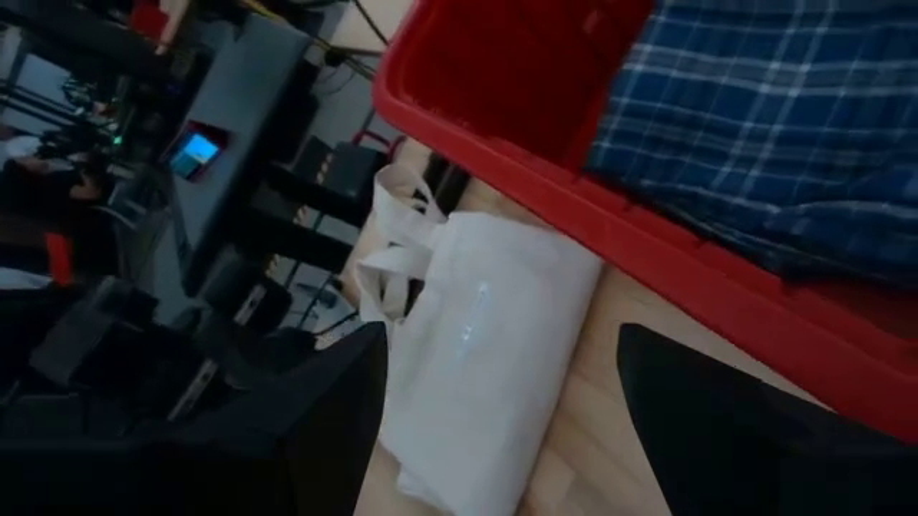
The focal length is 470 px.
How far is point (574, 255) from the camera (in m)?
0.445
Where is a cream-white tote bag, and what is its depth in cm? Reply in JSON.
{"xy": [482, 338], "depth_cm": 47.3}
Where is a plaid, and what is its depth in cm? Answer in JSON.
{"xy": [756, 134], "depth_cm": 33.6}
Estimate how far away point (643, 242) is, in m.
0.172
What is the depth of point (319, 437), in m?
0.069
